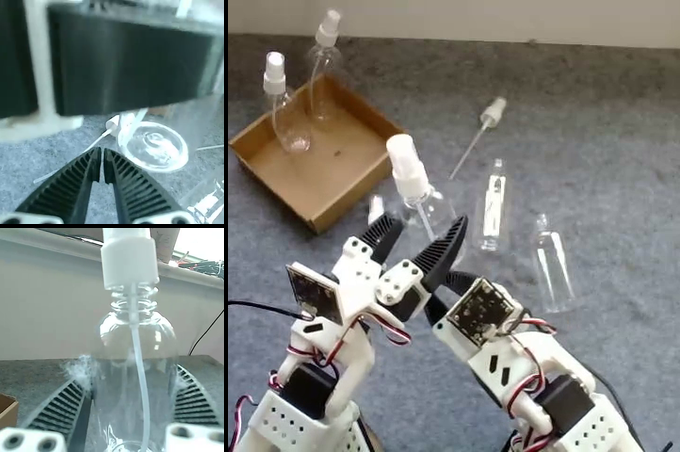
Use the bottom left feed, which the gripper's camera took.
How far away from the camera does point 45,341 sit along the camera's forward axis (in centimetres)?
47.6

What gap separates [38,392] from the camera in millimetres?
371

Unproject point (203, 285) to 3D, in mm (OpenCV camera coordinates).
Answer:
(267, -160, 620)

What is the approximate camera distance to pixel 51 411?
0.312ft

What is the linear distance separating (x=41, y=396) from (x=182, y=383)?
30.9 centimetres

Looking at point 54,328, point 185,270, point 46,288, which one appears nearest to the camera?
point 46,288

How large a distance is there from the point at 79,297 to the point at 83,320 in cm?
5.7

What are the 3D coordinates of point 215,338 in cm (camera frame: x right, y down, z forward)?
(36.0, -0.7, 74.6)

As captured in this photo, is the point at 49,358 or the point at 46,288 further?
the point at 49,358

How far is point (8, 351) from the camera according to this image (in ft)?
1.469

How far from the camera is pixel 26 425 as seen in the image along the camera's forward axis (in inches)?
3.36

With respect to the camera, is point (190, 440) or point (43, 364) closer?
point (190, 440)

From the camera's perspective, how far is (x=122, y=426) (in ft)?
0.372

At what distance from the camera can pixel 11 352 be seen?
0.452 m

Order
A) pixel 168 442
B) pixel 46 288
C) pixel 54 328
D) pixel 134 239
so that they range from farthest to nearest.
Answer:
pixel 54 328 > pixel 46 288 > pixel 134 239 > pixel 168 442

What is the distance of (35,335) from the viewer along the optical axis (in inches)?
18.13

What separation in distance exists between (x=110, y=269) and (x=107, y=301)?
41.1 centimetres

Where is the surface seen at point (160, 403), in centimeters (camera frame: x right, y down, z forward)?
(2.4, 3.2, 10.5)

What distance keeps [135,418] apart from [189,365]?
57.9cm

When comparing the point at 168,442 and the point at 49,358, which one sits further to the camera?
the point at 49,358

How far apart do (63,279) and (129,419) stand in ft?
1.277

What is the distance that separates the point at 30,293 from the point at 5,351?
13.5 cm

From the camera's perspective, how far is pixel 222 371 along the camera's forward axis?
64.9 centimetres
